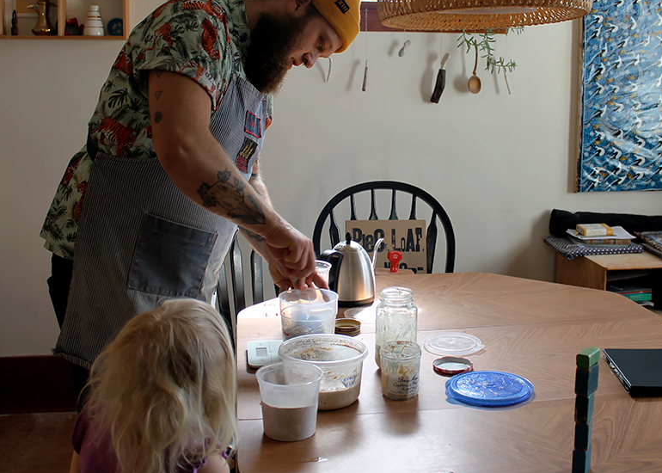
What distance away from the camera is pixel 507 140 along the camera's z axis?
296 cm

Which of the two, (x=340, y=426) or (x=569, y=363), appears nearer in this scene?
(x=340, y=426)

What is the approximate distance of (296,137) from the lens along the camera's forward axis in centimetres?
287

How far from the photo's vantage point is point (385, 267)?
2582 mm

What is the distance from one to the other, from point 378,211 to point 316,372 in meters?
1.98

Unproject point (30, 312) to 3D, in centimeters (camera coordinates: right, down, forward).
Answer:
(-141, 36, 286)

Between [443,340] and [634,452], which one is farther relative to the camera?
[443,340]

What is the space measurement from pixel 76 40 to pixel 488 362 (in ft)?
7.59

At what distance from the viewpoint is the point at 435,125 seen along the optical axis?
115 inches

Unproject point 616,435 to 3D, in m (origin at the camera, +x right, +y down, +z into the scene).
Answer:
(0.45, 0.32, 0.95)

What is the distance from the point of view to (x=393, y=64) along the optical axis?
2844mm

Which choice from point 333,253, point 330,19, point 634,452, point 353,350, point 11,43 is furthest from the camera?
point 11,43

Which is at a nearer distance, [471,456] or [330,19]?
[471,456]

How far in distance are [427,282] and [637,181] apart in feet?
5.19

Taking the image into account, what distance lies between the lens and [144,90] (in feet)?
4.07

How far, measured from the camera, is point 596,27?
111 inches

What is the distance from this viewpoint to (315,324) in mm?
1358

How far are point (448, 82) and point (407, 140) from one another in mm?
332

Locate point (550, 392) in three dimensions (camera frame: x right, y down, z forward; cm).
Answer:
(41, 29, 112)

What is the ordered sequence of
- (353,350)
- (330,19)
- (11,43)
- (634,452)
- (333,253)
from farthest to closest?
(11,43)
(333,253)
(330,19)
(353,350)
(634,452)

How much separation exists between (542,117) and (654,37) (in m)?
0.63

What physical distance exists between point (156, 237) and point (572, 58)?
7.79 feet

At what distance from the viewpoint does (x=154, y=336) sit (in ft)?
3.03
